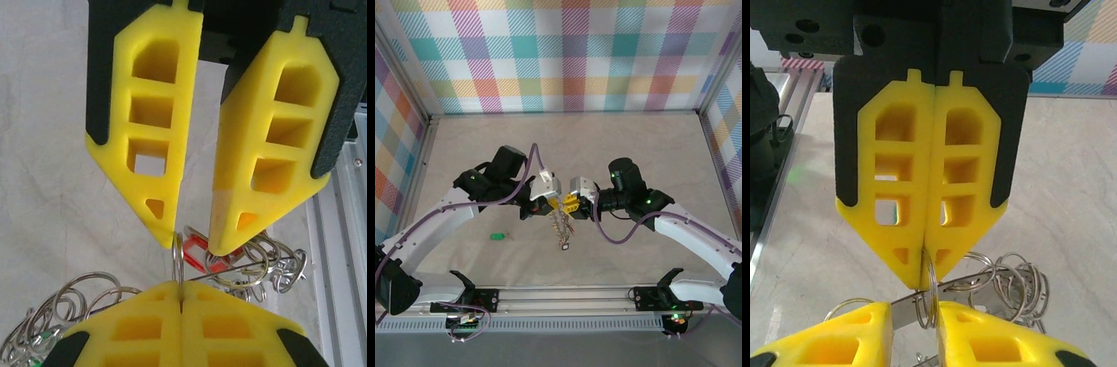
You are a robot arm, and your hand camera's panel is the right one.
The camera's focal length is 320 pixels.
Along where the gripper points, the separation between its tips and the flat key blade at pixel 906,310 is 0.4 inches.
